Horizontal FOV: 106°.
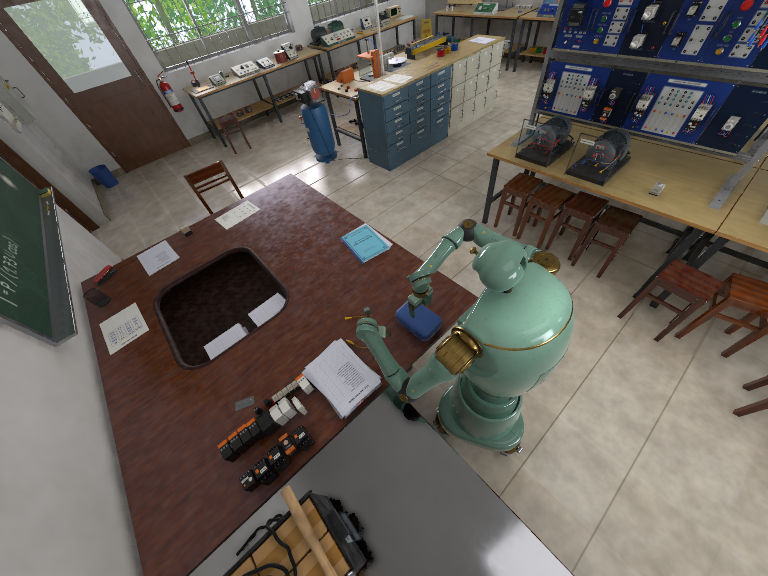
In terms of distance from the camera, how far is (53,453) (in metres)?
1.03

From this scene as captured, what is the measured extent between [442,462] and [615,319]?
1905 mm

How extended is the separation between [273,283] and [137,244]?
2708 millimetres

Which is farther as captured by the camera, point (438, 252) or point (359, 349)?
point (359, 349)

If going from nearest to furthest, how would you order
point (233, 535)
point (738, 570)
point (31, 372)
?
1. point (233, 535)
2. point (31, 372)
3. point (738, 570)

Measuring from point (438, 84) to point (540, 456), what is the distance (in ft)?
12.94

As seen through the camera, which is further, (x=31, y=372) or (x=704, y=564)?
(x=704, y=564)

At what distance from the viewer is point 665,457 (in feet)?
5.32

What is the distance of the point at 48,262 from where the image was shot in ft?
5.91

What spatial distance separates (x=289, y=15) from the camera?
16.738 feet

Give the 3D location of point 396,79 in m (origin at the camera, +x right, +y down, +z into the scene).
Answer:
(0.144, -2.409, 3.349)

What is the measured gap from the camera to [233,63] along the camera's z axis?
490.4 cm

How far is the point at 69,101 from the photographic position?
3964mm

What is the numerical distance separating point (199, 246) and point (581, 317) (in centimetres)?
287.6

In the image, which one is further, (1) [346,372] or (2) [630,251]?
(2) [630,251]

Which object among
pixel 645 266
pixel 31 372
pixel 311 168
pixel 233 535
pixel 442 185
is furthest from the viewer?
pixel 311 168

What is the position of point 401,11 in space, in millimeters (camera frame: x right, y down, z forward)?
(382, -6030, 6323)

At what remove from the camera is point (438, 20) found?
658.8 centimetres

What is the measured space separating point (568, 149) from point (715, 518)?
7.867ft

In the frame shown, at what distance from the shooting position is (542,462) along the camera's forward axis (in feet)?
5.50

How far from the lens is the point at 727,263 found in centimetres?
234.6

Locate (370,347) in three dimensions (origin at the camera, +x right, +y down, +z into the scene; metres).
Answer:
(-0.050, 0.222, 1.084)

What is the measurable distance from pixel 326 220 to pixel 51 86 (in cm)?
480.8
